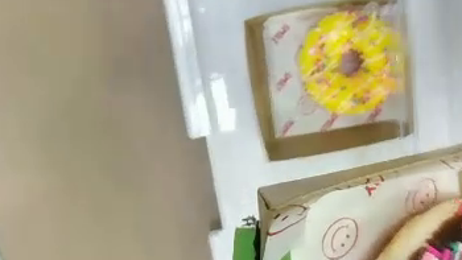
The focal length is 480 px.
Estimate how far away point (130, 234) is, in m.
0.482
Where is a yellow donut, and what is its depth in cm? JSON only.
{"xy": [349, 58], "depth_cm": 41.1}
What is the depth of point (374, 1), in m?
0.400
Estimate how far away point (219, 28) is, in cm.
42.2
